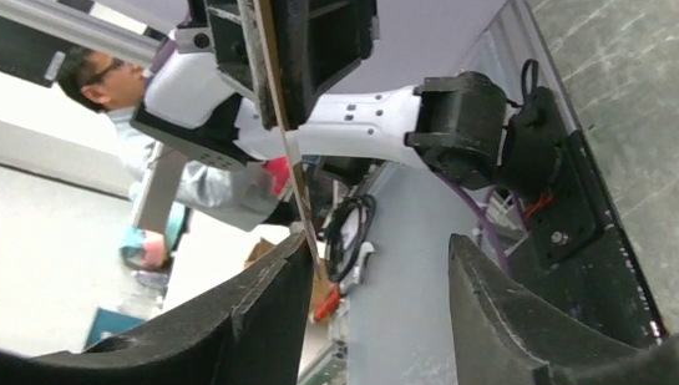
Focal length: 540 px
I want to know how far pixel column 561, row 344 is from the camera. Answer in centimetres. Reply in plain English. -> Along the camera's viewing axis, pixel column 561, row 344 is 7.0 centimetres out.
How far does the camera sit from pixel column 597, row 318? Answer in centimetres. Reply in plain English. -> Measured from the camera, pixel column 597, row 318 is 40.7 centimetres away.
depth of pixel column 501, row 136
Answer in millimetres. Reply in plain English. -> Measured from the camera, pixel column 501, row 136 is 452 millimetres away.
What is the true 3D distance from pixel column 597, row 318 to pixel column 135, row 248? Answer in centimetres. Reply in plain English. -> As the crow flies, pixel column 597, row 318 to pixel column 135, row 248 is 314.9 centimetres.
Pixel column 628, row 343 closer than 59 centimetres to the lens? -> yep
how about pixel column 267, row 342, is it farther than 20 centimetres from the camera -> nope
